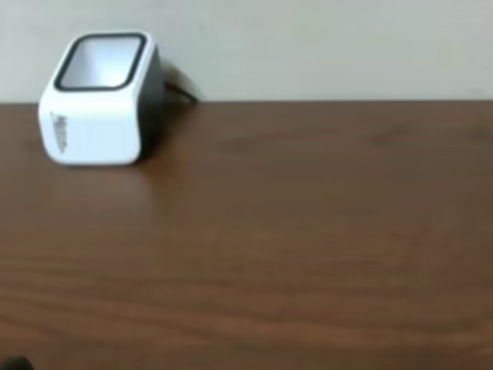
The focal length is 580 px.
Edge to edge, the white barcode scanner spans 10.7 centimetres.
As far as I can tell, the white barcode scanner is 48.4 centimetres from the camera.
